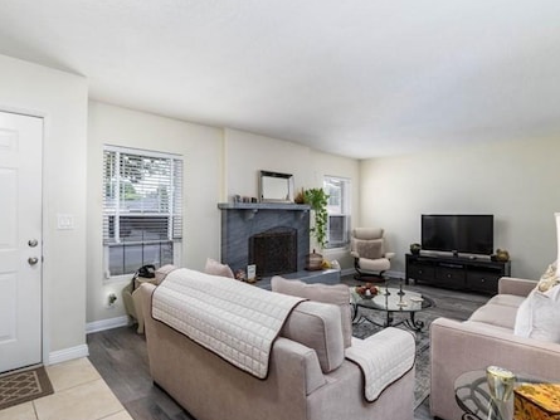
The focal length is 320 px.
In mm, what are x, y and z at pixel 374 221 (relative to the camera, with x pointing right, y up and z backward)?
(2010, -247, -7059)

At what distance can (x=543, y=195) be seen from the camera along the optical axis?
515 cm

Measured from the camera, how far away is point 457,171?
594 centimetres

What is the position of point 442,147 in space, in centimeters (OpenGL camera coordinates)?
(290, 114, -594)

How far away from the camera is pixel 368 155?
667 centimetres

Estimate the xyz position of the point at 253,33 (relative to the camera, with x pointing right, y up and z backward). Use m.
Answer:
(-0.19, 1.20, -2.13)

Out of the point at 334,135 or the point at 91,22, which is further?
the point at 334,135

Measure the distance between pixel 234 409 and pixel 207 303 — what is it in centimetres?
54

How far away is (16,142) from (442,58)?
3.47 metres

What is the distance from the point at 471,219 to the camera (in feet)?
18.1

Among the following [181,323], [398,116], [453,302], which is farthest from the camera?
[453,302]

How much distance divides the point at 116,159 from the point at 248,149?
6.24 ft

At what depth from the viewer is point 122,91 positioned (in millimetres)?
3095

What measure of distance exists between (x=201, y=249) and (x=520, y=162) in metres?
5.14

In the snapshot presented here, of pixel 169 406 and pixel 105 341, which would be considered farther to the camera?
pixel 105 341

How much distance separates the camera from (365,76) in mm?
2854

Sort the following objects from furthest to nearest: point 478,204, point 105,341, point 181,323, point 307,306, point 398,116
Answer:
point 478,204, point 398,116, point 105,341, point 181,323, point 307,306

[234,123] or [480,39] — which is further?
[234,123]

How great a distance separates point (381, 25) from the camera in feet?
6.83

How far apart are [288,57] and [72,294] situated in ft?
8.96

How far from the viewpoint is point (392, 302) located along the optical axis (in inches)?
132

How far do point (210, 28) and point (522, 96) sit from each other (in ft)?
10.7

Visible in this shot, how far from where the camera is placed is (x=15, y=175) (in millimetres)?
2459
